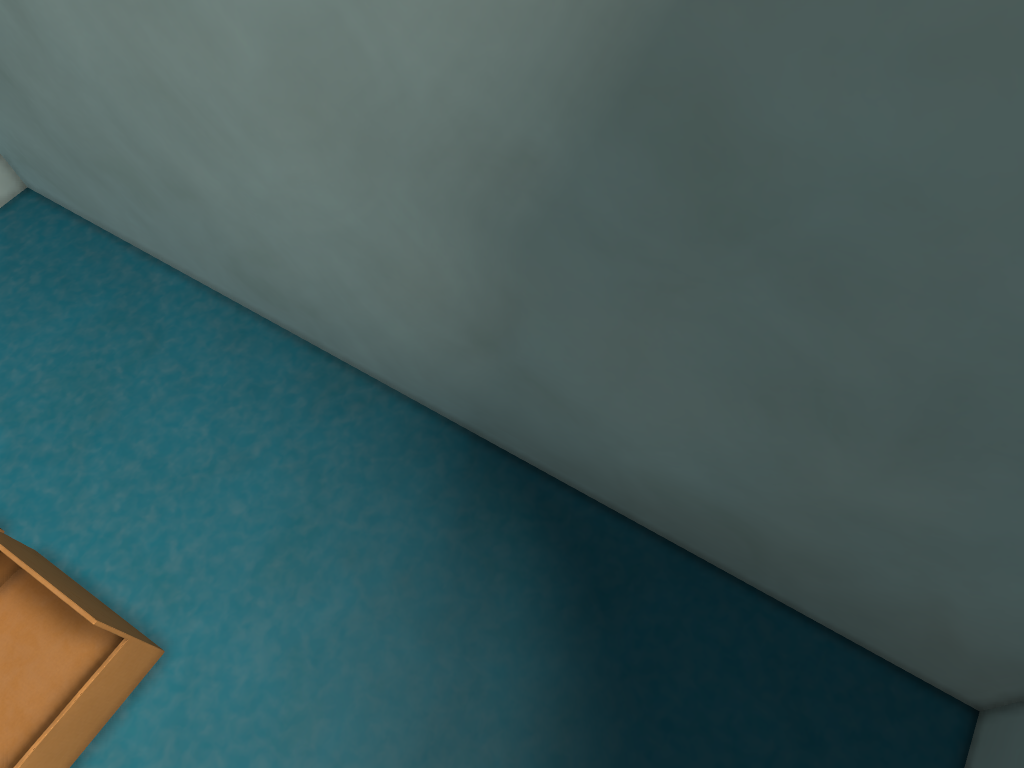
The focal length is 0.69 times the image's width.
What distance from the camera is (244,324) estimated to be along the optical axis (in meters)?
2.551

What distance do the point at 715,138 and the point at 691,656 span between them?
1.445m

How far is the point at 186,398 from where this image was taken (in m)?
2.399

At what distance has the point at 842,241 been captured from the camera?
98.1 cm

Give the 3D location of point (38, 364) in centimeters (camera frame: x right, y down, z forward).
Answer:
(-163.8, -6.7, 249.0)

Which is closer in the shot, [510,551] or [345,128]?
[345,128]

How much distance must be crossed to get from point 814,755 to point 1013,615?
64.0 cm

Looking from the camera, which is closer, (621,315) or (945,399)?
(945,399)

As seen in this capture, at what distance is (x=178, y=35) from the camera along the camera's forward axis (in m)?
1.489

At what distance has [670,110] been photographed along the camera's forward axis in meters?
0.973

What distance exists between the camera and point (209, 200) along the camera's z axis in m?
2.044

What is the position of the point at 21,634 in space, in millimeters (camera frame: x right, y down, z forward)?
(-1365, 697, 2002)

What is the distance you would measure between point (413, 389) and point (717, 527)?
1016 millimetres

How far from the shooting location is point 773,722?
183.8 cm

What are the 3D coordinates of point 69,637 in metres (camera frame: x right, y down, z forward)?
(-1.226, 0.702, 1.993)

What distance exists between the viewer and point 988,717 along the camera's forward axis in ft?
5.842

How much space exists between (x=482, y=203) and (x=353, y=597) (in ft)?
4.031

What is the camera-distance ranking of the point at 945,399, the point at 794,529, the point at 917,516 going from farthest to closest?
the point at 794,529
the point at 917,516
the point at 945,399

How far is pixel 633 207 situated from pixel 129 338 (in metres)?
2.077

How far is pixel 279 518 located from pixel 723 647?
1.326 meters

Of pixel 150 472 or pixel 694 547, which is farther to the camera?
pixel 150 472

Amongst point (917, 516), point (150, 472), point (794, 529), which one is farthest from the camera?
point (150, 472)

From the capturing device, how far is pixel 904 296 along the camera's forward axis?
0.994m
